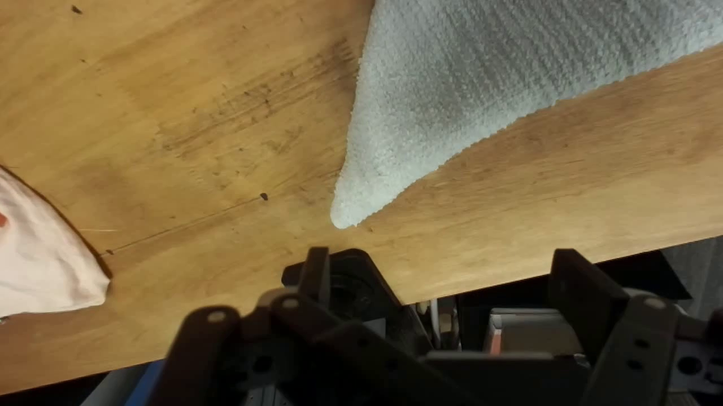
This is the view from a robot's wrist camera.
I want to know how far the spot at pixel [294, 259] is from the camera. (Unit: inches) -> 12.7
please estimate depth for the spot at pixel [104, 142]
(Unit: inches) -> 10.2
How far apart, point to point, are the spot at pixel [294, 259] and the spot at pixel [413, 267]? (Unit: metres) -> 0.093
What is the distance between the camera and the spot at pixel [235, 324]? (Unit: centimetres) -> 10.5
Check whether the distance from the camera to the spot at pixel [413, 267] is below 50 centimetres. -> Yep.
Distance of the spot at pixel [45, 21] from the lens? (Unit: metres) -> 0.211
